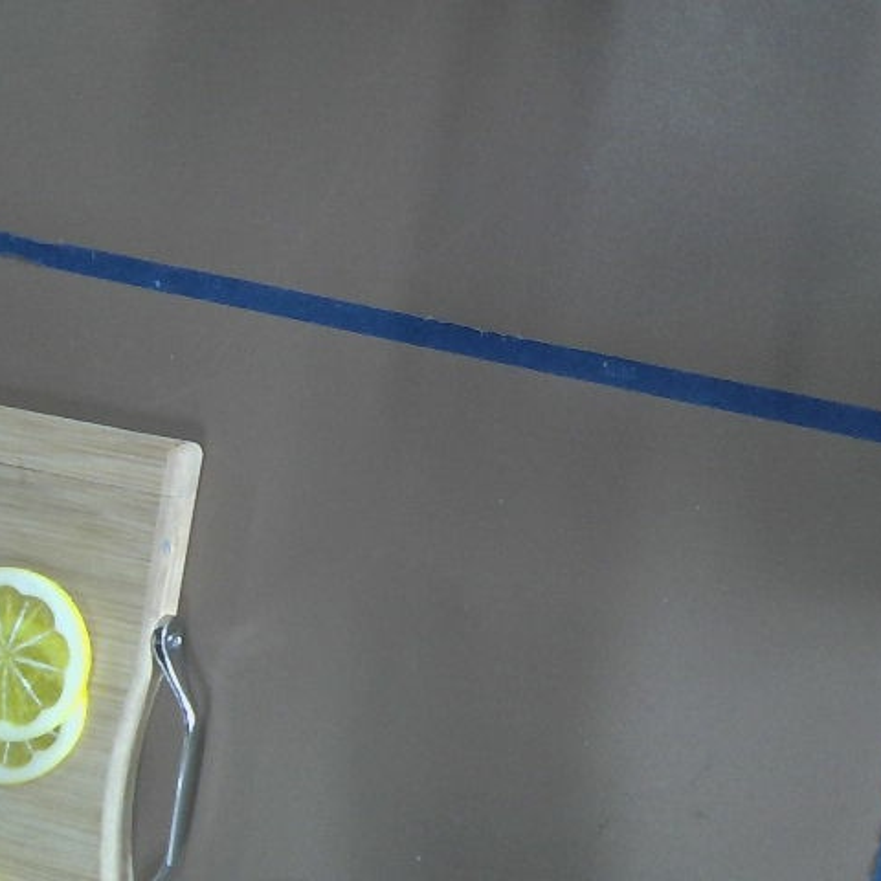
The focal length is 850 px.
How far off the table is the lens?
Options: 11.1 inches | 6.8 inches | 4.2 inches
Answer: 11.1 inches
